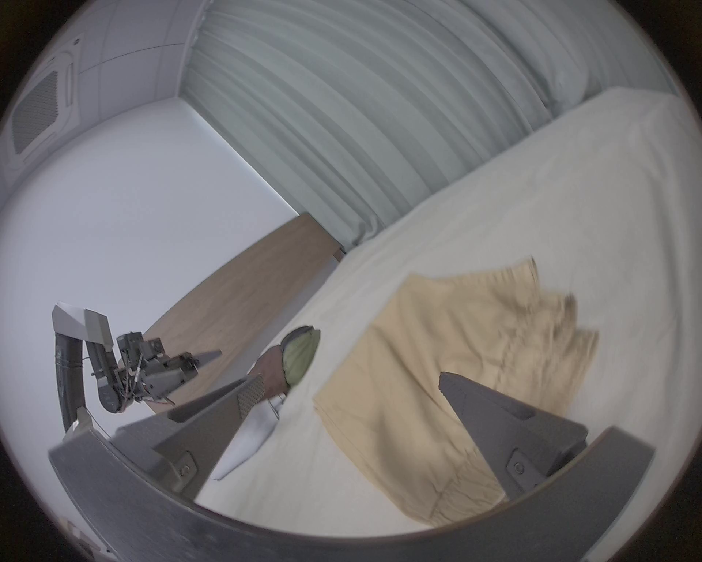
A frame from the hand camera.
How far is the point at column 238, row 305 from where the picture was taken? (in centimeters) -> 89.3 cm
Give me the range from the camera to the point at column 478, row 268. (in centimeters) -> 23.8 cm
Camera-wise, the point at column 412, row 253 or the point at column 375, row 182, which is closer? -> the point at column 412, row 253
